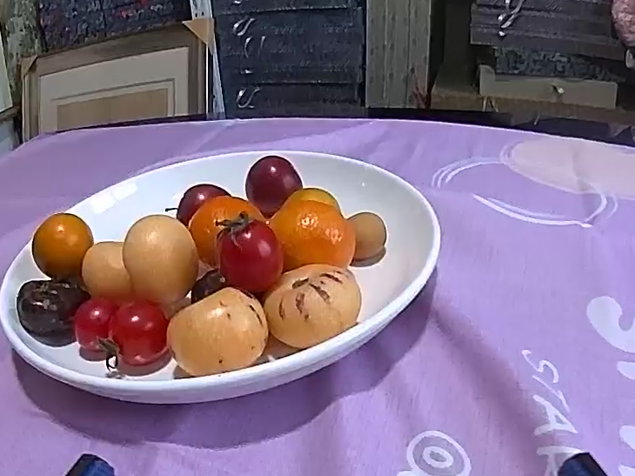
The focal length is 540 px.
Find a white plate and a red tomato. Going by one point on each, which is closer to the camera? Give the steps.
White plate: at (408, 218), depth ≈ 31.6 cm
Red tomato: at (248, 246), depth ≈ 23.4 cm
Depths: 23.4 < 31.6
Answer: red tomato
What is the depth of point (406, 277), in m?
0.272
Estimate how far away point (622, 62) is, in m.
1.065
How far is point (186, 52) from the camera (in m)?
1.214
